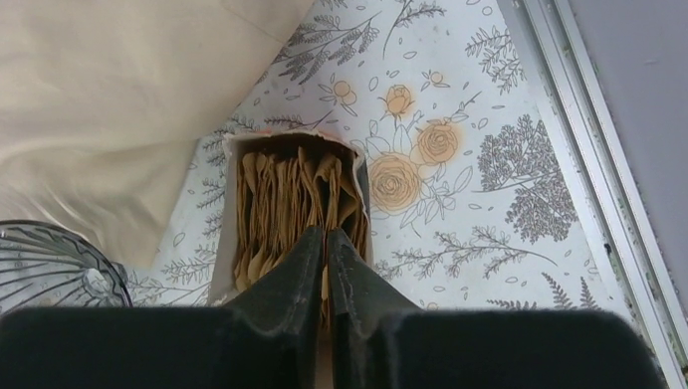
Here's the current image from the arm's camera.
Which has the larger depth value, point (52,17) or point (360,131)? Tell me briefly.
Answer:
Of point (52,17) and point (360,131), the more remote from the camera is point (360,131).
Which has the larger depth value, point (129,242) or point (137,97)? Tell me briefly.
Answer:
Of point (129,242) and point (137,97), the more remote from the camera is point (129,242).
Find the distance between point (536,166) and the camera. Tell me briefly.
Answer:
The depth of point (536,166) is 29.9 centimeters.
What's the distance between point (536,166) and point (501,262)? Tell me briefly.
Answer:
Taking depth into account, point (536,166) and point (501,262) are 7.0 centimeters apart.
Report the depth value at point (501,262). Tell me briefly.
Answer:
The camera sees point (501,262) at a depth of 30.5 centimeters.
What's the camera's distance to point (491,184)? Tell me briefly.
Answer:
Seen from the camera, point (491,184) lies at a depth of 29.9 centimeters.
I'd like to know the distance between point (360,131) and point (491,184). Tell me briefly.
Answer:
Between point (360,131) and point (491,184), the distance is 9.7 centimeters.
